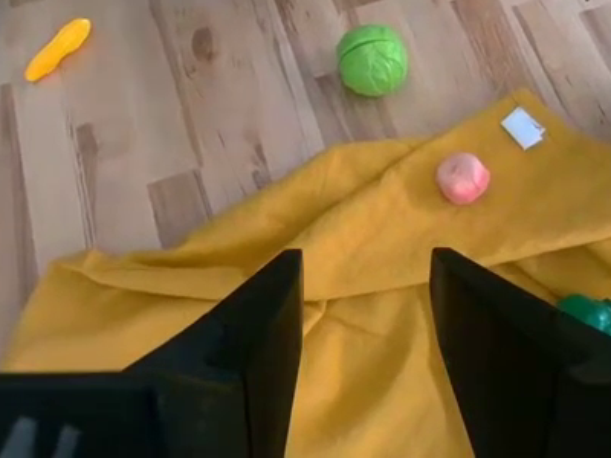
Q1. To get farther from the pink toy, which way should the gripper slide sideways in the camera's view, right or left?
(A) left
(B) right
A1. (A)

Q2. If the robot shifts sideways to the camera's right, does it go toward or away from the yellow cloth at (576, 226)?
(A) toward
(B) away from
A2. (A)

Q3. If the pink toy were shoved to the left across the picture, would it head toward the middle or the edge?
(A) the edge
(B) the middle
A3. (B)

